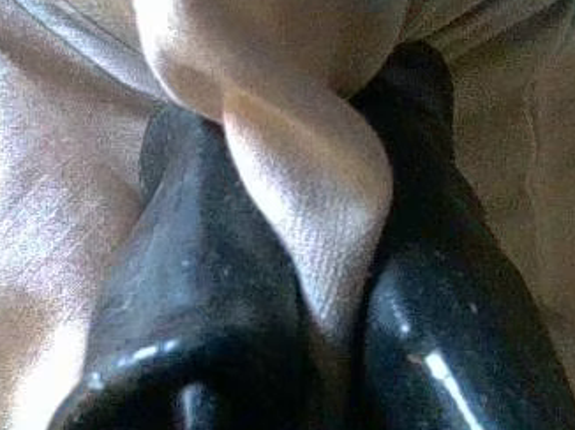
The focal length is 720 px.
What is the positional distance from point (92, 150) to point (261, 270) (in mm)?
41

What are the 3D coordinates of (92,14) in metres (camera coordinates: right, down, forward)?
(-0.023, -0.024, 0.083)

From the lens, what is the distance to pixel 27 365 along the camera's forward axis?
0.259 feet

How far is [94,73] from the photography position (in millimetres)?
86

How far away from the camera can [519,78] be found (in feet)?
0.31

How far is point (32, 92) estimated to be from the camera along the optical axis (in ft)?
0.28

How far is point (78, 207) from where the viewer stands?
3.23 inches

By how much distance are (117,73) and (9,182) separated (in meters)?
0.02

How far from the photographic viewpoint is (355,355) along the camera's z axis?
0.06 meters

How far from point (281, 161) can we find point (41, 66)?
0.147ft

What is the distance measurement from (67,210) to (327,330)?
0.132ft

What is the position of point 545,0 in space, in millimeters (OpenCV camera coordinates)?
(31, -25, 84)

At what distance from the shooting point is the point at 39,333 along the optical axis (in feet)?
0.26

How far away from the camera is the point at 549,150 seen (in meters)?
0.10

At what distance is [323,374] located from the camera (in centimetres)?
5.6

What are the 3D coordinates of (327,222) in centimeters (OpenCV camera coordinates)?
(0.3, 0.1, 5.4)
